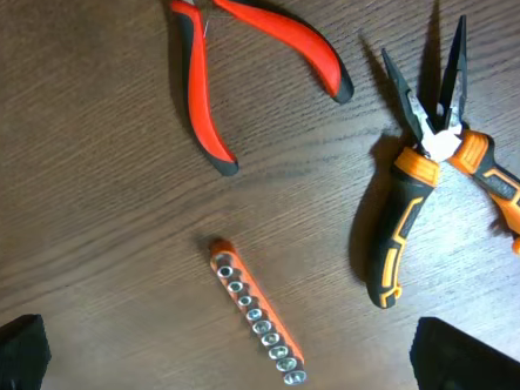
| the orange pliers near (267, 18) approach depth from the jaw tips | 10.3cm. |
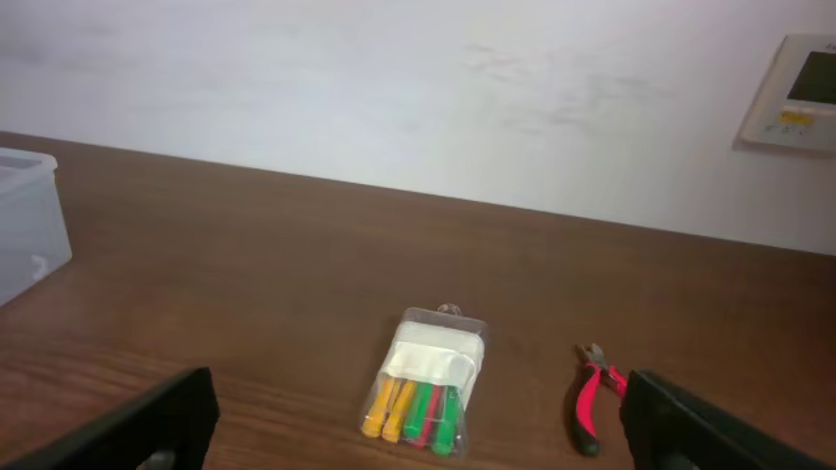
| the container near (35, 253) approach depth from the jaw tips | 24.8cm. |
